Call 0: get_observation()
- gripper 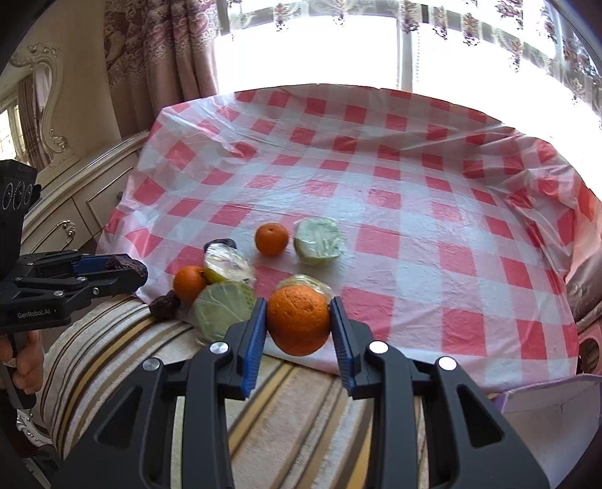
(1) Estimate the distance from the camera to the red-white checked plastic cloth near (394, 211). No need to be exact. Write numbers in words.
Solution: thirteen inches
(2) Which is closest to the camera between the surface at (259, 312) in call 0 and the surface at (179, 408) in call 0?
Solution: the surface at (259, 312) in call 0
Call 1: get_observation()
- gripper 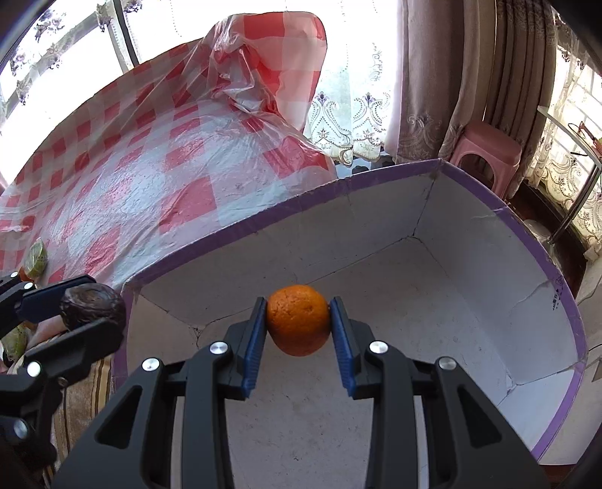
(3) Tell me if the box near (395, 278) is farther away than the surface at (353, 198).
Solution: yes
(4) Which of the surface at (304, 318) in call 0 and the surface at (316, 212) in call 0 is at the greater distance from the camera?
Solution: the surface at (316, 212) in call 0
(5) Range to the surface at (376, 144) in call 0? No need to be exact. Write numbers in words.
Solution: twenty inches
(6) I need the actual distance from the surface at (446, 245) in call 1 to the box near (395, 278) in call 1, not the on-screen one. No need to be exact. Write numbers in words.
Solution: three inches
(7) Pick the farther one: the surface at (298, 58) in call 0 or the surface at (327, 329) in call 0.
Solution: the surface at (298, 58) in call 0
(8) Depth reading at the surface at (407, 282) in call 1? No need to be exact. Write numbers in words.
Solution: nine inches
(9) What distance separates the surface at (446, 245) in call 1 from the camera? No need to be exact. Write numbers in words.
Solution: nine inches
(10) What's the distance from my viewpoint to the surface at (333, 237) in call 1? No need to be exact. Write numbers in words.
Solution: eight inches
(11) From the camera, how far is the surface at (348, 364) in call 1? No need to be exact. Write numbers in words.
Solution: three inches
